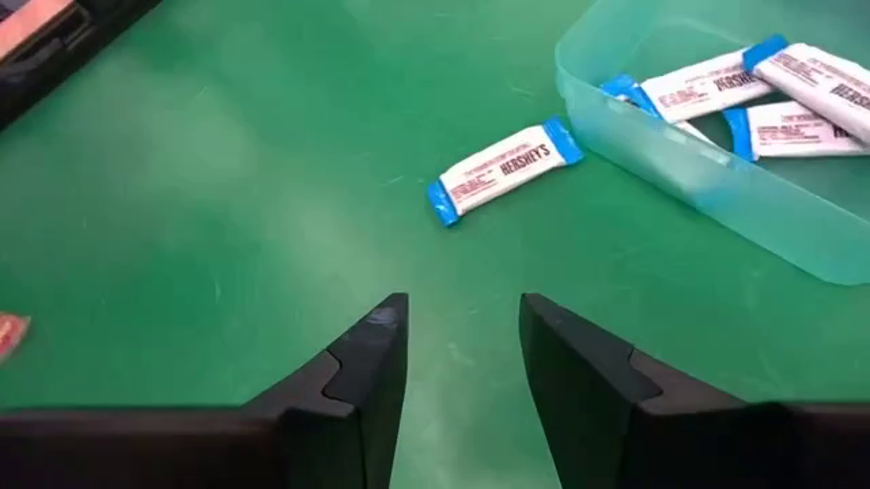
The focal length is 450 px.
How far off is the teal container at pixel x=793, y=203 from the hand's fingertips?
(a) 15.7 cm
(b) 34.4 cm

a

